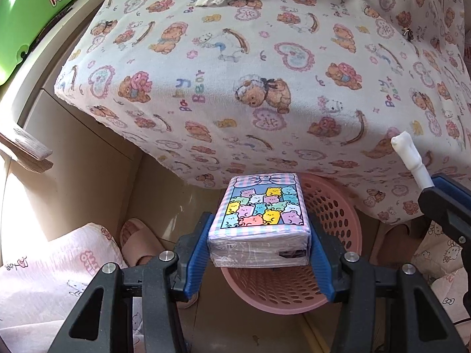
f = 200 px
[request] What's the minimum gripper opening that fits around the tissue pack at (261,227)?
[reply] 2.0 inches, roughly.
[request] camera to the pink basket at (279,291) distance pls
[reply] I'd say 13.5 inches.
